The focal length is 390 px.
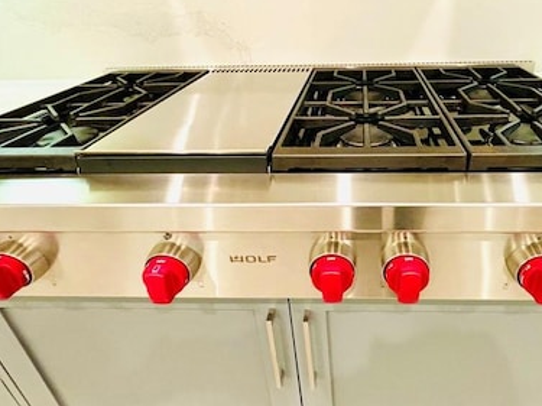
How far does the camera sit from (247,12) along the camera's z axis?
41.0 inches

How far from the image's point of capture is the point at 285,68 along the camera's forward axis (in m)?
1.05

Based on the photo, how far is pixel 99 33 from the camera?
1.16 meters

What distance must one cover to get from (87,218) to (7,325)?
1.38 feet

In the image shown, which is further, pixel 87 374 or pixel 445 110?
pixel 87 374

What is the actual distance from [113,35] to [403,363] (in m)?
1.11

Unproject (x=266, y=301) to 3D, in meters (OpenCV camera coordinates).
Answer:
(0.00, 0.16, 0.67)

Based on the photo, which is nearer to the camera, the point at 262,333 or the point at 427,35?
the point at 262,333

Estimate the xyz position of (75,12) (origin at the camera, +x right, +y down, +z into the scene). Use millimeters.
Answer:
(-511, -522, 1140)

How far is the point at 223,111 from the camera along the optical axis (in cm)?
72

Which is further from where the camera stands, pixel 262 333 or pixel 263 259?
pixel 262 333

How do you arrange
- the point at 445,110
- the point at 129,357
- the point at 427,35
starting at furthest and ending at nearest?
the point at 427,35 → the point at 129,357 → the point at 445,110

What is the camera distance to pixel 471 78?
814mm

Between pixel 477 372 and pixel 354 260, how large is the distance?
42 centimetres

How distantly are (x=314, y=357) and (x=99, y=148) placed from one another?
19.6 inches

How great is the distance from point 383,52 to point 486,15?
285 millimetres

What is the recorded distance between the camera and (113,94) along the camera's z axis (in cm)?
92

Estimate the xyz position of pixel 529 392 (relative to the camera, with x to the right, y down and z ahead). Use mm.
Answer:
(499, 366, 690)

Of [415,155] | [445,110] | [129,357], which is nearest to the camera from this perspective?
[415,155]

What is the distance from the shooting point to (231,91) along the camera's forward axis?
0.84 metres

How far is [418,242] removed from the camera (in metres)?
0.45

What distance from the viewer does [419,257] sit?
0.43 metres

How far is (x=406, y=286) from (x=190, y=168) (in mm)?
324
